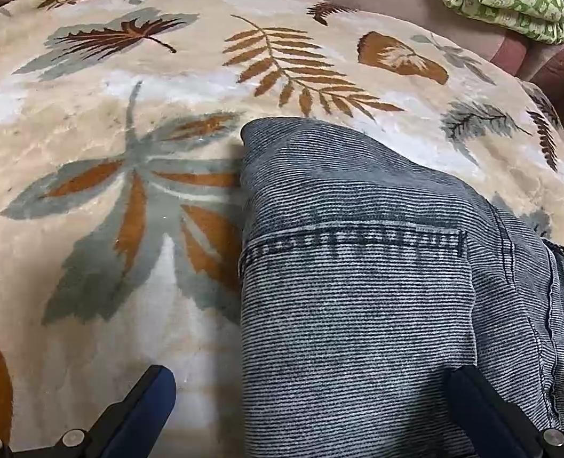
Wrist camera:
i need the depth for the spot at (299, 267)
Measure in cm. Estimated at 10.0 centimeters.
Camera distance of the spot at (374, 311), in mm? It's 95 millimeters away.
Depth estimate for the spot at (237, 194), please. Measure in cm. Maybe 16.4 centimeters.
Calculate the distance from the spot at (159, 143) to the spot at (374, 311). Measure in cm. My estimate is 14.1 centimeters.
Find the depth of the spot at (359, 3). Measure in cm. I'd estimate 45.5 centimeters.
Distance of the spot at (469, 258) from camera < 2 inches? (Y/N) N
